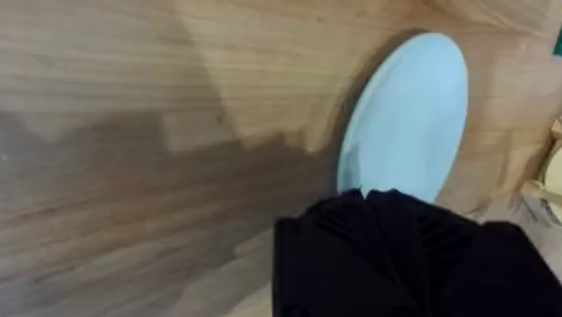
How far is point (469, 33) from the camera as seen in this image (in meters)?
0.26

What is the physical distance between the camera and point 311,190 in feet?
0.66

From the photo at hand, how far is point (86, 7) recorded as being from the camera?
0.367 ft

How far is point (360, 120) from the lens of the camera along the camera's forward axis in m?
0.20

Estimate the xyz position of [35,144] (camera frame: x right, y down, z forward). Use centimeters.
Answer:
(-6.4, -0.4, 11.3)

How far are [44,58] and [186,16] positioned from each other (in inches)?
1.68

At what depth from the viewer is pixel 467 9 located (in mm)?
249

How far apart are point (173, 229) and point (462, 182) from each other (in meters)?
0.24

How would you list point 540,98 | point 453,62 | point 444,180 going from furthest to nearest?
point 540,98 → point 444,180 → point 453,62

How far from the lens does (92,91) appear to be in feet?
0.39

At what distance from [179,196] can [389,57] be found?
11.3 centimetres

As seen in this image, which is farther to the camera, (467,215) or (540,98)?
(540,98)

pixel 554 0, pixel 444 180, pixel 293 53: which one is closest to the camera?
pixel 293 53

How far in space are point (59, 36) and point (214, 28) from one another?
47 mm

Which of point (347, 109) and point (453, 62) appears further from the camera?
point (453, 62)

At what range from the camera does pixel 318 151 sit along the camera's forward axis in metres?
0.20

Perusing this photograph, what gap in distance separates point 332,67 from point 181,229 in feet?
0.30

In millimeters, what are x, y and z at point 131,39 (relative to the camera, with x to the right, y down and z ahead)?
(-42, -33, 122)

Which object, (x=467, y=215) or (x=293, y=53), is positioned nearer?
(x=293, y=53)

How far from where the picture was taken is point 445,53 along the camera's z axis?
23.1 centimetres

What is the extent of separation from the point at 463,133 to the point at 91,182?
247mm

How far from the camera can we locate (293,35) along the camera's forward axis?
165 millimetres

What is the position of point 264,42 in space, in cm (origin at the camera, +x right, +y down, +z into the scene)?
(-0.6, -4.1, 15.6)
